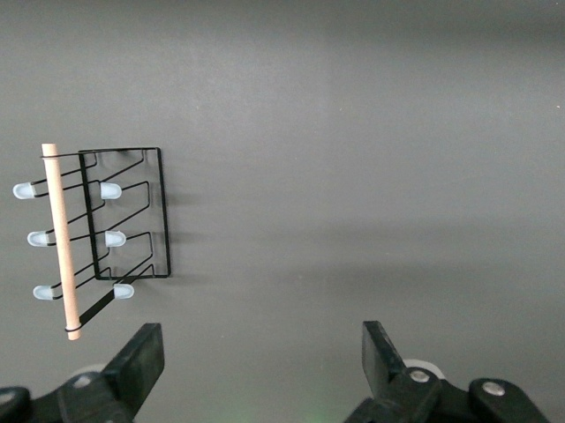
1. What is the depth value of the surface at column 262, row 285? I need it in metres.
0.607 metres
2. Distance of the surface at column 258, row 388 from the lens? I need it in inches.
25.6 inches
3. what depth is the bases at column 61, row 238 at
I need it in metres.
0.416 metres
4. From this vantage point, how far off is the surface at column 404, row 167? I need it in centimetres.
56.4 centimetres
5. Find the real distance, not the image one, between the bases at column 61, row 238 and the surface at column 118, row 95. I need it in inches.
10.1 inches
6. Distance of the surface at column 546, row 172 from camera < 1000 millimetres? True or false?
True
